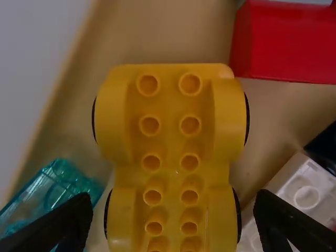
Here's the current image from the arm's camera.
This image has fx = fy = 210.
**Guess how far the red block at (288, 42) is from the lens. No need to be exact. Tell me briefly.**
Depth: 0.07 m.

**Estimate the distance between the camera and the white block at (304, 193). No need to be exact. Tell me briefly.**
0.10 m, roughly.

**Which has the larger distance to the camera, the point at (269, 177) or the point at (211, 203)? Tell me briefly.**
I think the point at (269, 177).

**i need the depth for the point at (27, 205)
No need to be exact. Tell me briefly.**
Roughly 0.11 m.

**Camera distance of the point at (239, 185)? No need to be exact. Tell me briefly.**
Roughly 0.12 m from the viewpoint.

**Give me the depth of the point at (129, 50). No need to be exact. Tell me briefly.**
Maybe 0.10 m.

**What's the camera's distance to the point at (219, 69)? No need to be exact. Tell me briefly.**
0.08 m.

